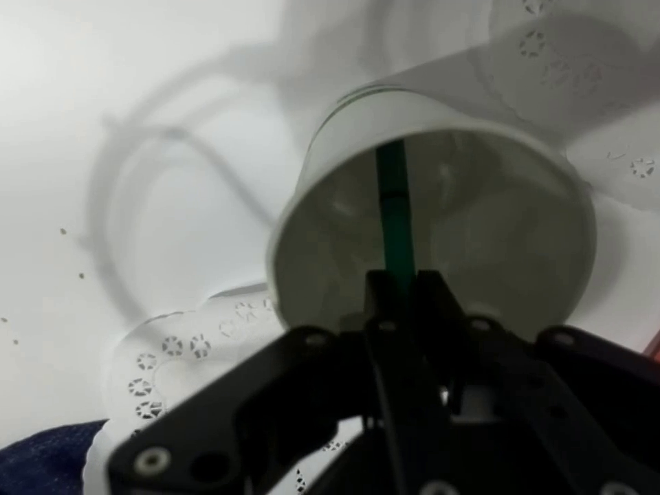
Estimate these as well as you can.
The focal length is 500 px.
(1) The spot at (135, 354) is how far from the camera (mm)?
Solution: The spot at (135, 354) sits about 266 mm away.
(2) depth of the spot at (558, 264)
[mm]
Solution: Close to 163 mm.
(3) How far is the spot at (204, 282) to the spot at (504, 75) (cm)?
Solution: They're about 16.9 cm apart.
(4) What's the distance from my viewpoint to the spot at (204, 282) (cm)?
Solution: The spot at (204, 282) sits about 25.4 cm away.
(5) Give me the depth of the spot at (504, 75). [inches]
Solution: Maybe 8.5 in.
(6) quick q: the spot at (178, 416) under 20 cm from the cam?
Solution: yes
